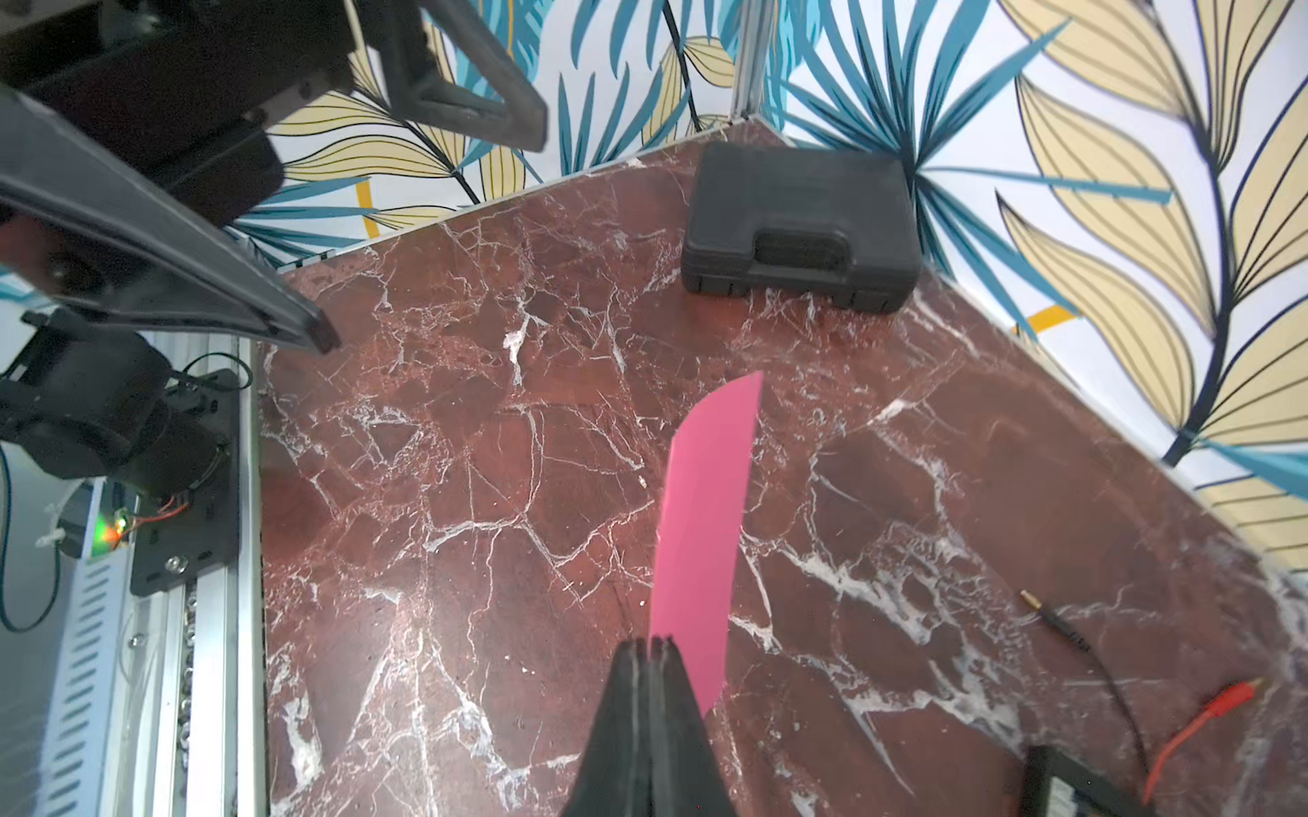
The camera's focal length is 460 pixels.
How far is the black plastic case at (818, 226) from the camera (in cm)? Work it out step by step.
Actual size ≈ 22.4 cm
Opposite edges: (690, 212), (915, 237)
Apparent size = √((915 - 690)² + (237 - 212)²) = 226 px
Depth = focal length · actual size / apparent size = 460 · 22.4 / 226 = 45.6 cm
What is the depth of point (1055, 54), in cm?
38.7
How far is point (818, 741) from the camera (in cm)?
30.3
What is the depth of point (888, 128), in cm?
54.7
